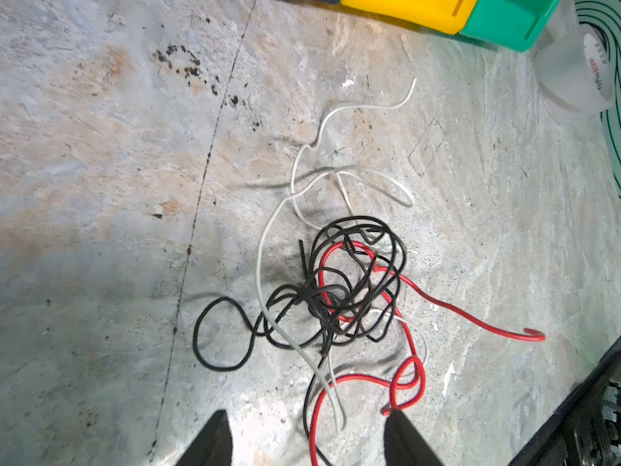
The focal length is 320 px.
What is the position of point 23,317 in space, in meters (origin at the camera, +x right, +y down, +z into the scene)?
(-0.101, 0.028, 0.112)

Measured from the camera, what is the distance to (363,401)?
0.612 ft

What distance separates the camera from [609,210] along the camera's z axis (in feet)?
1.575

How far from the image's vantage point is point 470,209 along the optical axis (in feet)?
0.907

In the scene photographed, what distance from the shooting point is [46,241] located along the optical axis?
0.389 ft

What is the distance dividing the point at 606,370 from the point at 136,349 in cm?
49.3

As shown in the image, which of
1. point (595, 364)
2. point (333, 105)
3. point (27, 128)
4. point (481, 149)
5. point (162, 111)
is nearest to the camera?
point (27, 128)

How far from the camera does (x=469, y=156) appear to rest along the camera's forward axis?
0.289m

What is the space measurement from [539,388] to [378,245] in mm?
227

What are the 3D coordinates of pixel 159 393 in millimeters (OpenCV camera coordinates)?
(-62, 62, 131)

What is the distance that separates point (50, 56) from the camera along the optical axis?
12.8 cm

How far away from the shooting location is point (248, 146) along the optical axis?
170mm

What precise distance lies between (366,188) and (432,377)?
0.423 feet

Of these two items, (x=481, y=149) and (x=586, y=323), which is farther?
(x=586, y=323)

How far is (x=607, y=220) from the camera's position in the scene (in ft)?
1.533

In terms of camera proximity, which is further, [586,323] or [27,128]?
[586,323]

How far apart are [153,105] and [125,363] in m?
0.105

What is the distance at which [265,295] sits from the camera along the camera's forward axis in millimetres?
163

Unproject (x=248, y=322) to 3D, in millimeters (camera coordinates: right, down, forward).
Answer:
(-30, 41, 155)

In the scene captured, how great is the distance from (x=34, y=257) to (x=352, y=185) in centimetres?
16.0

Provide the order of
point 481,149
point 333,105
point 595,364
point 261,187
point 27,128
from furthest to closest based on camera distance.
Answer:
1. point 595,364
2. point 481,149
3. point 333,105
4. point 261,187
5. point 27,128

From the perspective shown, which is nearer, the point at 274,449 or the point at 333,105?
the point at 274,449
